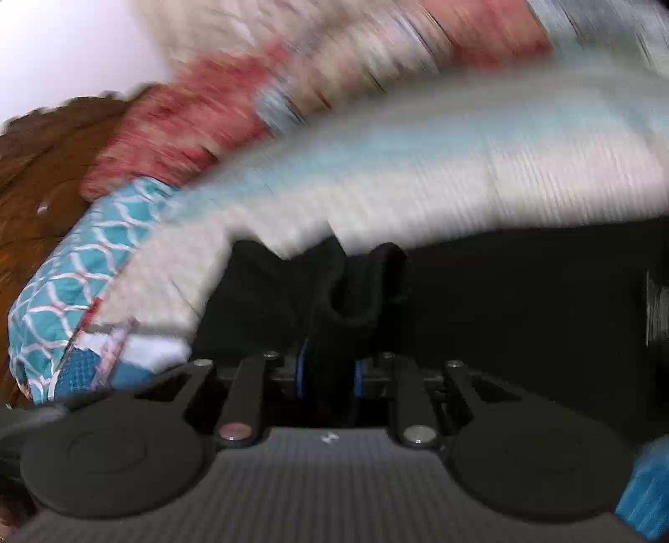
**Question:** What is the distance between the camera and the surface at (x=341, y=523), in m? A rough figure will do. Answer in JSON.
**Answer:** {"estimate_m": 0.04}

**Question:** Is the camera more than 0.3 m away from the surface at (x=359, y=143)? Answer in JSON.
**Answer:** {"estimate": true}

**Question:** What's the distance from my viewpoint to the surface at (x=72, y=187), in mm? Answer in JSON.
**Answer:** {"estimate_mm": 738}

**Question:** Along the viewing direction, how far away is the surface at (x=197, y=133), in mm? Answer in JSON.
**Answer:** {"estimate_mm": 736}

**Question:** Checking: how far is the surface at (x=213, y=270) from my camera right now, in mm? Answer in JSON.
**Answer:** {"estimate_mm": 375}

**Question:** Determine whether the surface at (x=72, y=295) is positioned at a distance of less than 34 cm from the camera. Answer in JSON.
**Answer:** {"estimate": false}

